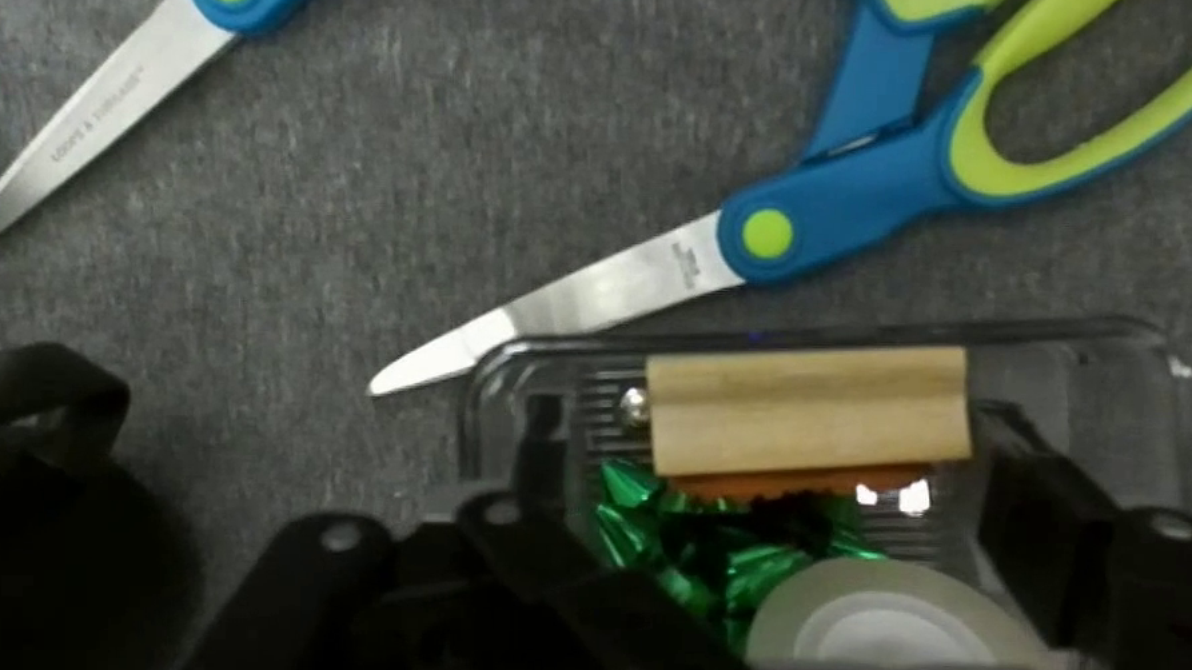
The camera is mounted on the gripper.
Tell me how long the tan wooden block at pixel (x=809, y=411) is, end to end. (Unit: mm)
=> Looks like 52 mm.
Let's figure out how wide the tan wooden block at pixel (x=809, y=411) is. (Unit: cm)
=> 1.9 cm wide.
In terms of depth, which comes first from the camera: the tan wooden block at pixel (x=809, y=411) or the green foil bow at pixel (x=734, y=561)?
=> The tan wooden block, I think.
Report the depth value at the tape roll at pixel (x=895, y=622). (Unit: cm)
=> Roughly 17.4 cm.
